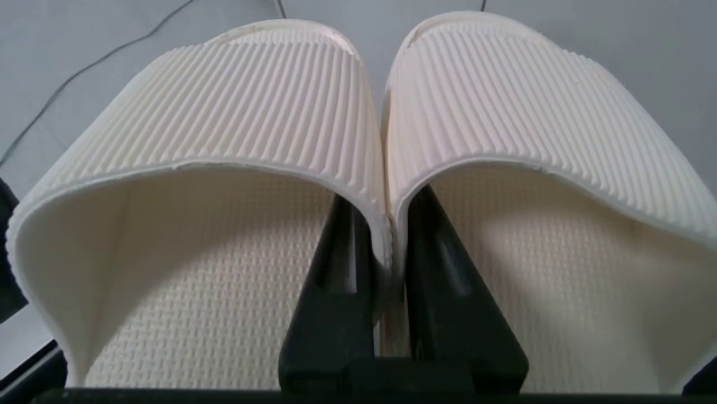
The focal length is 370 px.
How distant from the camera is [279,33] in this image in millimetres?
185

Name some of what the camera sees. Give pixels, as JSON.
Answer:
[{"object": "white slippers", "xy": [225, 146]}]

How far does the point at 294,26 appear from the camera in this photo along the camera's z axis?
0.190 meters

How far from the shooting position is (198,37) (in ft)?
3.408
